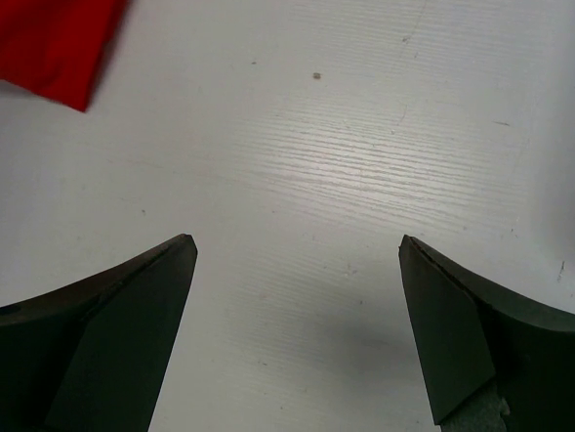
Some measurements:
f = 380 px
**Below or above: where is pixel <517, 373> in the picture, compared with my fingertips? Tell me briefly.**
In the picture, pixel <517, 373> is below the fingertips.

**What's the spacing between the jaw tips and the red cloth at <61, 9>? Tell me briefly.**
That's about 35.1 centimetres.

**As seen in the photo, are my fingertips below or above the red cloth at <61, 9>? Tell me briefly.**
The fingertips appear below the red cloth at <61, 9> in the photo.

